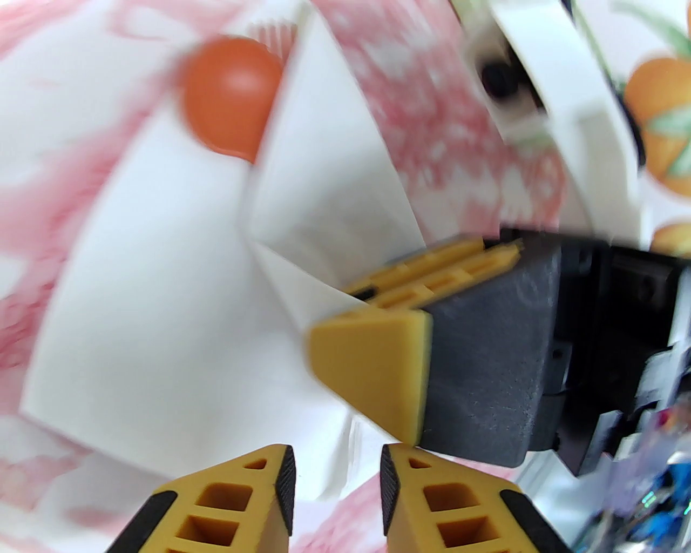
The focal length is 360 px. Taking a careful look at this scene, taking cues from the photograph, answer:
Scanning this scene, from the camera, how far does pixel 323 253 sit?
5.36 inches

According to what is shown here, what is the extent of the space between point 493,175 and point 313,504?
0.691 ft

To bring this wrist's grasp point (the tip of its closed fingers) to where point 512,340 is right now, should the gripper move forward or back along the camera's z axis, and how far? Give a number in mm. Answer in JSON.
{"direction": "back", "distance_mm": 17}

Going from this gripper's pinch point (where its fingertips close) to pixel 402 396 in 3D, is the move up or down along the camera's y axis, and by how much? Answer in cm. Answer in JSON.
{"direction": "up", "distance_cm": 1.9}

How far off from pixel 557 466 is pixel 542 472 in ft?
0.14

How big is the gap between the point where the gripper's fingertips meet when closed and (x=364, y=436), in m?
0.06

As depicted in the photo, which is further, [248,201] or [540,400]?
[248,201]

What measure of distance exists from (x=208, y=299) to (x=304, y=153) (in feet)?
0.21

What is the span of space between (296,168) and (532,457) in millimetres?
286

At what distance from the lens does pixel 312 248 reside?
0.440 feet

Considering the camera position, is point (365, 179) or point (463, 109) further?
point (463, 109)

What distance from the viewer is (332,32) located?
14.6cm

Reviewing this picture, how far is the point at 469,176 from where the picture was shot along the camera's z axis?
0.20 m

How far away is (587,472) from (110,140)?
7.17 inches

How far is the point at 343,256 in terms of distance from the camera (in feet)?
0.46

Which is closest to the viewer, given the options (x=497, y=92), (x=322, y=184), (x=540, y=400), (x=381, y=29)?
(x=540, y=400)

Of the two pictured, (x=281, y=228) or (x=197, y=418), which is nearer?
(x=197, y=418)

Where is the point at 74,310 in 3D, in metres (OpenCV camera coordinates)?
(-0.080, 0.010, 0.088)

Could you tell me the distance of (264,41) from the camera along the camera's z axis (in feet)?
0.41

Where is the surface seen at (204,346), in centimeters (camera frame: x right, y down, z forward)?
(-4.3, 2.2, 11.1)

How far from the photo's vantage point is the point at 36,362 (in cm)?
7.9

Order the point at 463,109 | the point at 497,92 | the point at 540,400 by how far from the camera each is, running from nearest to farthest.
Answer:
the point at 540,400 → the point at 497,92 → the point at 463,109

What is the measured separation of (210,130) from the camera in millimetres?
108

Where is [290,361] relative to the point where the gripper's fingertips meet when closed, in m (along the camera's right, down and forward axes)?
(-0.011, -0.016, 0.036)

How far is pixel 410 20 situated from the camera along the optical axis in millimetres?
180

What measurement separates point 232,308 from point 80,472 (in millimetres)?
82

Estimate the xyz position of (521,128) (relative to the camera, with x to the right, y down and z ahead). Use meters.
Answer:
(0.062, -0.050, 0.102)
